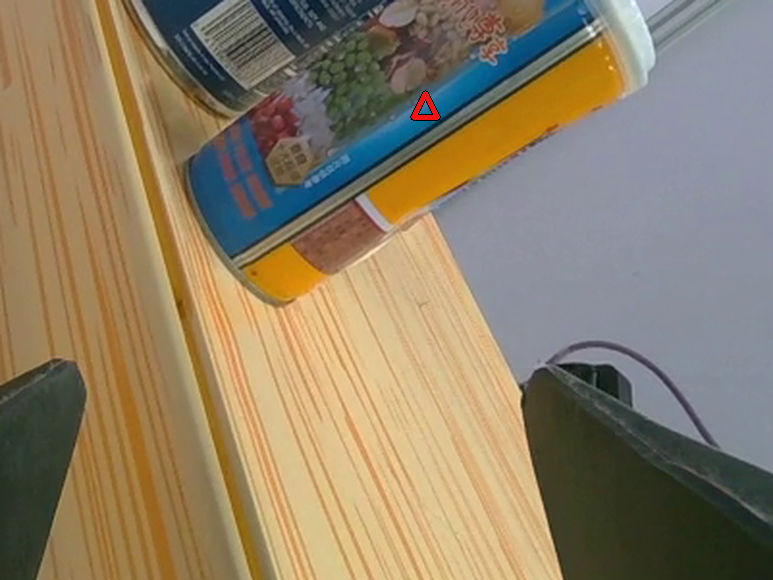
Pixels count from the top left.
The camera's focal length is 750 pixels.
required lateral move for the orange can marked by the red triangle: right
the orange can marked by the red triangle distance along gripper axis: 3.9 inches
